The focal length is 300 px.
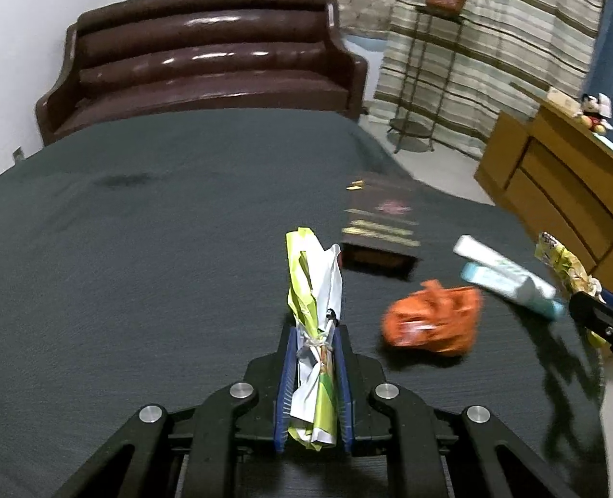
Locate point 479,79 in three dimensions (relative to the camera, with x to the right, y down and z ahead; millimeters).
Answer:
(1099, -1115, 1450)

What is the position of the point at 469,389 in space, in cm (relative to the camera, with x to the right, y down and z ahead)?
(9.5, 8.1, 14.1)

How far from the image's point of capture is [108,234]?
204mm

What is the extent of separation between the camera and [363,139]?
424 mm

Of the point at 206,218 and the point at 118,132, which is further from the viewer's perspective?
the point at 118,132

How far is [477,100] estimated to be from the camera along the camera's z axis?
154.1 centimetres

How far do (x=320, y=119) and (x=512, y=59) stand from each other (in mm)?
1738

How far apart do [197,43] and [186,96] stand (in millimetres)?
585

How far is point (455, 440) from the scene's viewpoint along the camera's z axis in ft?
0.19

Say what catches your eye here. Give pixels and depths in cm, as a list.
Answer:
- green-and-white wrapper (313,288): 12.0 cm
- desk (123,259): 18.9 cm

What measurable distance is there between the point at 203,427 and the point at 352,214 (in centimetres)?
17.2

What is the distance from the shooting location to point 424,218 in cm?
24.8

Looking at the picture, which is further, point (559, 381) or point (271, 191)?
point (271, 191)

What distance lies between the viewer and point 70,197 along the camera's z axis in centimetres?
23.1

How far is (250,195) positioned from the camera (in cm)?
25.0

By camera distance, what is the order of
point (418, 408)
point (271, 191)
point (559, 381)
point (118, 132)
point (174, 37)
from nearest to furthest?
point (418, 408)
point (559, 381)
point (271, 191)
point (118, 132)
point (174, 37)

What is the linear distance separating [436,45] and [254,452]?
2.09m

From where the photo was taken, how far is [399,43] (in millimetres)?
1617
